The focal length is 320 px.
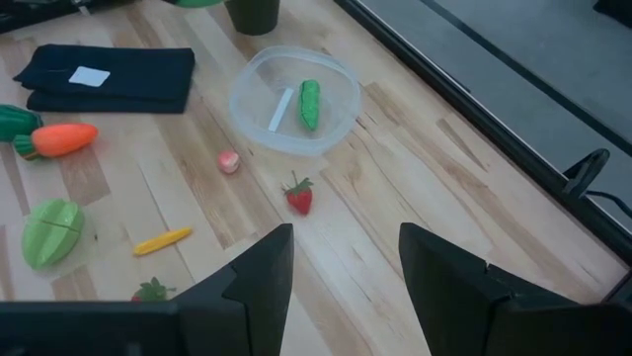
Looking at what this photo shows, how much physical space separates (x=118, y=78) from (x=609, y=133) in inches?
86.99

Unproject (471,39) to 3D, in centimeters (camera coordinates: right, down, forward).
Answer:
(98.8, -89.6, 203.1)

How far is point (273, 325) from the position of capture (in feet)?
0.25

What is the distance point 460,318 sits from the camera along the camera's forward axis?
6.9 centimetres

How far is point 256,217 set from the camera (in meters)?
0.41

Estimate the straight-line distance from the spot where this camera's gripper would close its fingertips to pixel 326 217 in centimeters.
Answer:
30.1

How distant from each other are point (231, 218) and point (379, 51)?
1.267ft

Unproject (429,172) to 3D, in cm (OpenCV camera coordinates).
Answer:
(15.7, -1.0, 44.8)

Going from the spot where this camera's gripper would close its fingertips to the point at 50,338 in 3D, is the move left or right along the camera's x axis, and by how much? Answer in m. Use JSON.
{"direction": "left", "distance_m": 0.041}

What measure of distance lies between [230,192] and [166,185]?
3.37 inches

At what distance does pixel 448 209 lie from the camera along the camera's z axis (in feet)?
1.38

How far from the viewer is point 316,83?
480mm

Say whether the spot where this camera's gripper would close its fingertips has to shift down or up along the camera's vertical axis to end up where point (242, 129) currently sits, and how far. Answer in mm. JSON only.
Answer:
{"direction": "up", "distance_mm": 84}

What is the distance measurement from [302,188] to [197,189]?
0.461ft

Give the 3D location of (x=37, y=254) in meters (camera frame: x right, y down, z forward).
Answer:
(-0.303, 0.081, 0.344)

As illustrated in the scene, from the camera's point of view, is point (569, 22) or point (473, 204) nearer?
point (473, 204)

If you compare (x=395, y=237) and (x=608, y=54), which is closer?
(x=395, y=237)

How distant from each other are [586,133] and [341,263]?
76.52 inches

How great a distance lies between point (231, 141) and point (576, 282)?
18.66 inches

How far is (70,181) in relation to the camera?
0.42 meters

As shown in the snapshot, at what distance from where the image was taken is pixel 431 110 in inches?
19.81

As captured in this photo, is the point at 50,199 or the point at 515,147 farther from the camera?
the point at 515,147

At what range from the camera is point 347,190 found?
42.9 cm

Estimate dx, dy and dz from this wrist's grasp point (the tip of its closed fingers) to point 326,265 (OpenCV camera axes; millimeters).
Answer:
(1, 83, 269)

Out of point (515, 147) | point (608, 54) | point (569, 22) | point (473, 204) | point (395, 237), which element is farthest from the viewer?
point (569, 22)

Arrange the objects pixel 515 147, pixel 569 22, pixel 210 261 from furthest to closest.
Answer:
pixel 569 22 > pixel 515 147 > pixel 210 261

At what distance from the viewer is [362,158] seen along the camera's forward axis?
0.46 metres
